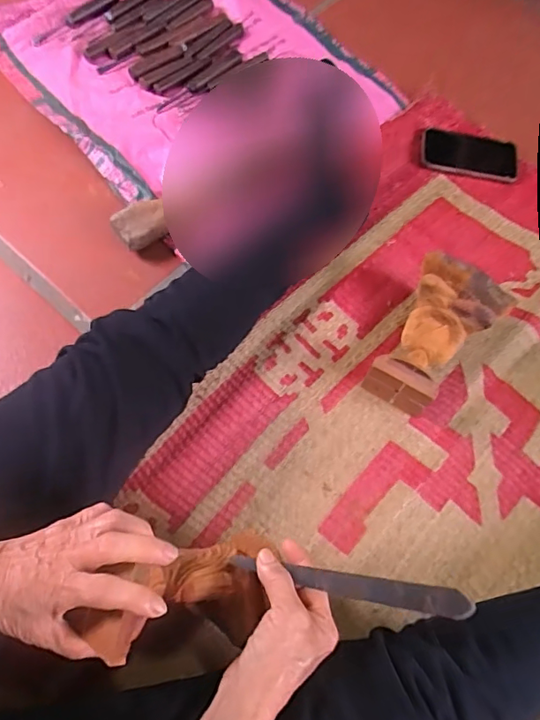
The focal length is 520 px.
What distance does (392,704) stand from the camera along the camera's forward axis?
381mm

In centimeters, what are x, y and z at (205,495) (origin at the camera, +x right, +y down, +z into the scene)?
(-7.4, 15.4, 59.0)

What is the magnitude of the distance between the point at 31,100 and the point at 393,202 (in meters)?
0.576

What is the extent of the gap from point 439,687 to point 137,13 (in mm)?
1022

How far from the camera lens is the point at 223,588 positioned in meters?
0.435

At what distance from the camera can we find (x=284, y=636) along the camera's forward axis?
1.249ft

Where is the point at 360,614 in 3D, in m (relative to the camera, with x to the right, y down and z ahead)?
(0.093, 0.263, 0.536)

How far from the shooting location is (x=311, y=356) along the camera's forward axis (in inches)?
25.56

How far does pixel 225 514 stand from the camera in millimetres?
583

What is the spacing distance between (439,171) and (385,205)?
0.101 meters

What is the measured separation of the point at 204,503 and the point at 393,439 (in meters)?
0.235

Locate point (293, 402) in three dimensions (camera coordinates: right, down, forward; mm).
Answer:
(29, 52, 634)

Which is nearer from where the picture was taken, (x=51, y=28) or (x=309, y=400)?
(x=309, y=400)

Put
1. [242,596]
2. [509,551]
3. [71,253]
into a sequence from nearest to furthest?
[242,596] → [509,551] → [71,253]

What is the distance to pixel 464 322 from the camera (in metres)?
0.617

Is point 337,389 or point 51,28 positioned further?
point 51,28

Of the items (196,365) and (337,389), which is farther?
(337,389)

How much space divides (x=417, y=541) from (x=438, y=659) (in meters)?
0.166

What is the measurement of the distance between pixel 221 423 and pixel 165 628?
220 millimetres

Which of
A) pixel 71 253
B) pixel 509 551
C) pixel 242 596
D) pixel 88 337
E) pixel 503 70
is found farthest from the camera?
pixel 503 70

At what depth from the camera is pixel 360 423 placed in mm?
629

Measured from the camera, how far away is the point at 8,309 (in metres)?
0.675

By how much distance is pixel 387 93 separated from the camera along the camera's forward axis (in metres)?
0.829
